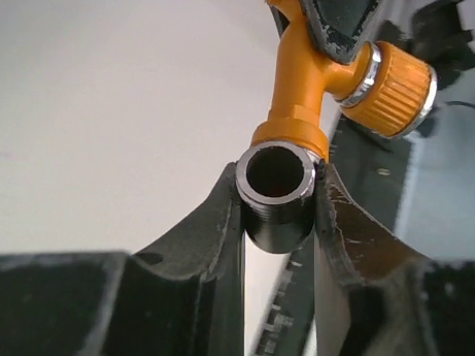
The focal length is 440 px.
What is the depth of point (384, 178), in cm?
54.5
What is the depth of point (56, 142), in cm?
36.0
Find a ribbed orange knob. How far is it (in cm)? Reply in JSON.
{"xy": [388, 109], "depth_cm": 19.1}
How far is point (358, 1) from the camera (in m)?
0.19
